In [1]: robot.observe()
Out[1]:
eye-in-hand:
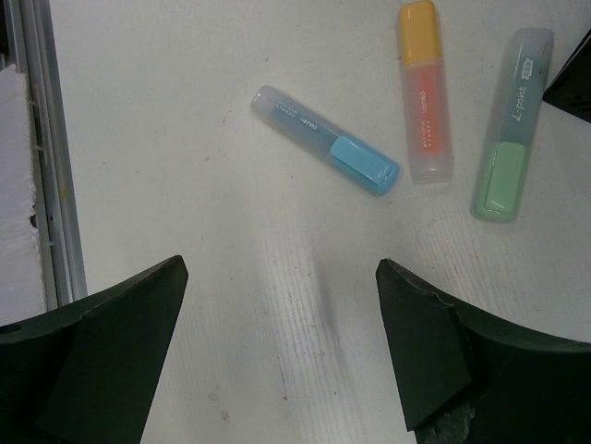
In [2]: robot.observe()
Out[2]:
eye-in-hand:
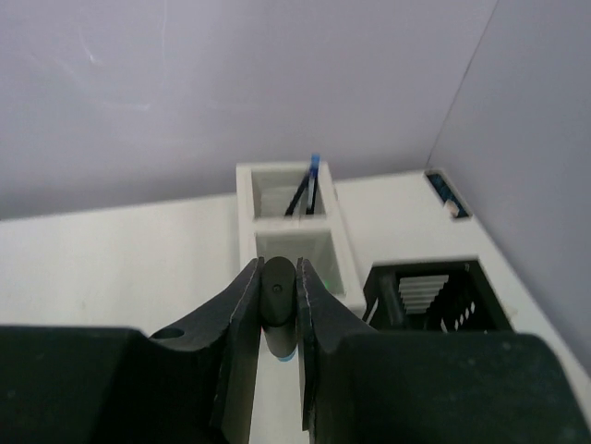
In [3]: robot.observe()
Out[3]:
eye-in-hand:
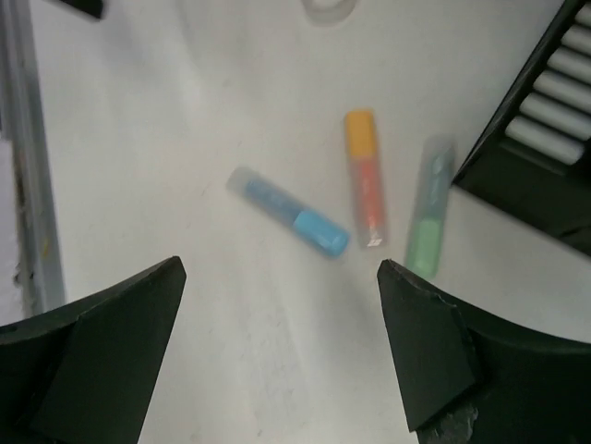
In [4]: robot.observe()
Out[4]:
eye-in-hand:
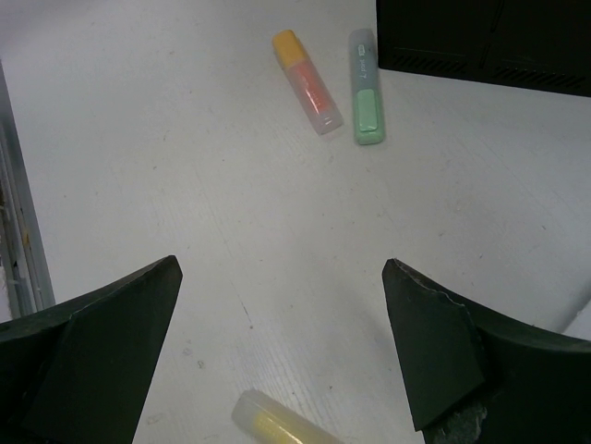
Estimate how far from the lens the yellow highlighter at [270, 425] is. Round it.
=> 10 inches
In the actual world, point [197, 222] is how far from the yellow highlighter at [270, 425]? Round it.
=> 7 inches
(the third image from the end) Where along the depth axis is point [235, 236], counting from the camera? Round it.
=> 20 inches
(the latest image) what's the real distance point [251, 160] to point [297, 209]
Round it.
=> 3 inches
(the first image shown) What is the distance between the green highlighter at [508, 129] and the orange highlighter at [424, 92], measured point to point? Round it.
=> 2 inches
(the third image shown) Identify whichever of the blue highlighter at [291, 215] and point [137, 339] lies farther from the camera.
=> the blue highlighter at [291, 215]
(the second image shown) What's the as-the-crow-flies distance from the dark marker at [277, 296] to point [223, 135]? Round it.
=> 17 inches
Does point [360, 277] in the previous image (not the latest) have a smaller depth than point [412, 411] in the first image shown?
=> nope
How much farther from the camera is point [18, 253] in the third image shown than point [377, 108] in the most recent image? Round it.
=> 2 inches
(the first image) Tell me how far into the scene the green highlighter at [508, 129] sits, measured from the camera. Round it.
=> 8 inches
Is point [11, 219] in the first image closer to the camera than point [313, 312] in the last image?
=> nope
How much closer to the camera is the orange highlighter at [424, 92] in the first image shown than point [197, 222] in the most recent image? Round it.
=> 4 inches
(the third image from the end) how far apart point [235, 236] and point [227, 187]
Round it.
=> 5 inches
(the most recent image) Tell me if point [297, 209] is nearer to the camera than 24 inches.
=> yep
